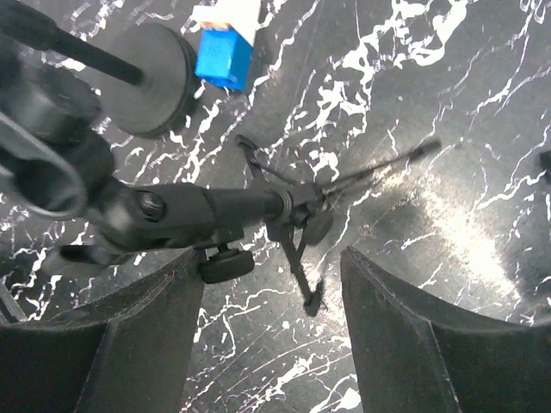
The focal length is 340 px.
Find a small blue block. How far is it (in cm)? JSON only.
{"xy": [225, 53], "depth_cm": 27.3}
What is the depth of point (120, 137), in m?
0.354
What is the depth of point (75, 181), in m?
0.082
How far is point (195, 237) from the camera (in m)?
0.112
